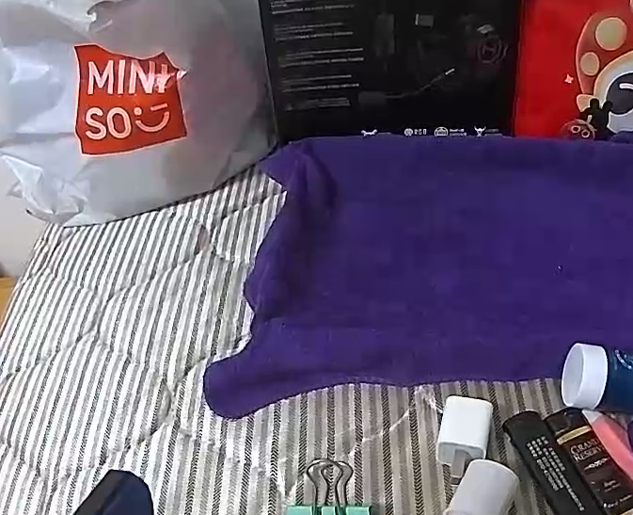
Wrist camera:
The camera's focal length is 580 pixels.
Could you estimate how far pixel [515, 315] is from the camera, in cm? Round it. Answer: Around 35 centimeters.
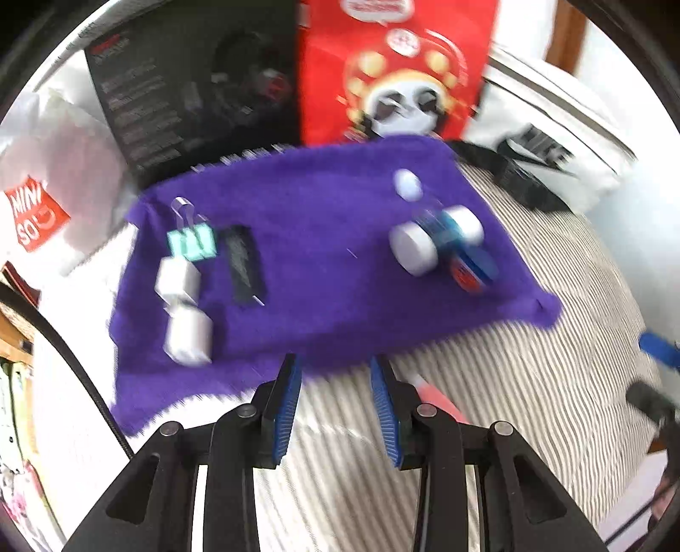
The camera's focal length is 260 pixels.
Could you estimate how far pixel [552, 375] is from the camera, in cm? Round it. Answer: Around 16 centimeters.
